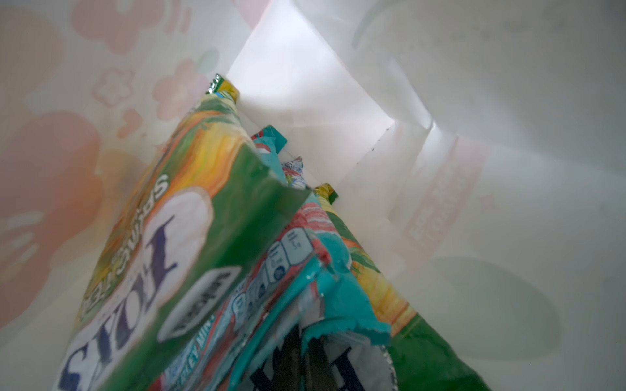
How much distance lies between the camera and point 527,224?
121 mm

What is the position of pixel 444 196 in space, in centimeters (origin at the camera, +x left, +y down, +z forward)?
(-9.3, -0.8, 14.3)

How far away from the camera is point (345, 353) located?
77 mm

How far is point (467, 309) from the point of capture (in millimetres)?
128

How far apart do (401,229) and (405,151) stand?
0.053 meters

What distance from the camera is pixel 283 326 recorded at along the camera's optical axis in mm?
73

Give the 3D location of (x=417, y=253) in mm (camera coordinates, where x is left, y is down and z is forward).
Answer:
(-77, 27, 146)

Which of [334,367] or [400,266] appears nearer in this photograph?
[334,367]

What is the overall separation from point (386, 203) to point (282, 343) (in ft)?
0.394

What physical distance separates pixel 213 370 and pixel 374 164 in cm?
15.3

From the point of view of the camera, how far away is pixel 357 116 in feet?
0.589

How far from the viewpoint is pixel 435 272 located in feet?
0.456

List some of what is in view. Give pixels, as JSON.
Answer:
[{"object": "teal packet", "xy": [335, 250]}, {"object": "lettered green packet", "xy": [189, 203]}]

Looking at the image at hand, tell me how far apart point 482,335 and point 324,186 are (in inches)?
5.08

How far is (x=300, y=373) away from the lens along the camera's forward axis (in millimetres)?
65

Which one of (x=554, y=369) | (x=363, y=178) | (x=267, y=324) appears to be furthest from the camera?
(x=363, y=178)

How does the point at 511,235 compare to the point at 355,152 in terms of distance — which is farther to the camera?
the point at 355,152

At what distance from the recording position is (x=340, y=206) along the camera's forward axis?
0.179 m
